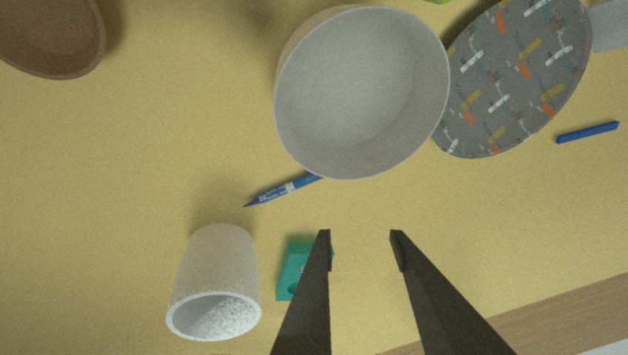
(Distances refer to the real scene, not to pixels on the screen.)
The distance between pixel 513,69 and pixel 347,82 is 5.5 inches.
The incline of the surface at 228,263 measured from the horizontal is 88°.
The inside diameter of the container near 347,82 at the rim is 4.5 inches.
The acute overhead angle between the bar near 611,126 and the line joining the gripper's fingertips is 10°.
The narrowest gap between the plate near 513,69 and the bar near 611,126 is 1.5 inches.
